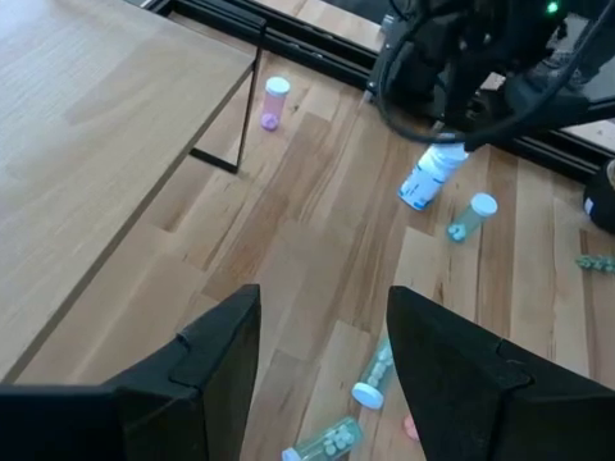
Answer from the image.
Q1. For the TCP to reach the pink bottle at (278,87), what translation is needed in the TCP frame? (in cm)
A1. Left 2.8 centimetres, up 5.1 centimetres, forward 39.8 centimetres

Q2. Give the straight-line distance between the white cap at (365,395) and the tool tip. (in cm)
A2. Around 26.8 centimetres

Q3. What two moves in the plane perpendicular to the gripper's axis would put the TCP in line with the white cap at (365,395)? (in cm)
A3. Right 5.0 centimetres, down 18.9 centimetres

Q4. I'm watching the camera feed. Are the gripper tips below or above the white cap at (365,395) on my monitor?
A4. Above

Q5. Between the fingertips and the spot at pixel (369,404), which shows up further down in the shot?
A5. The spot at pixel (369,404)

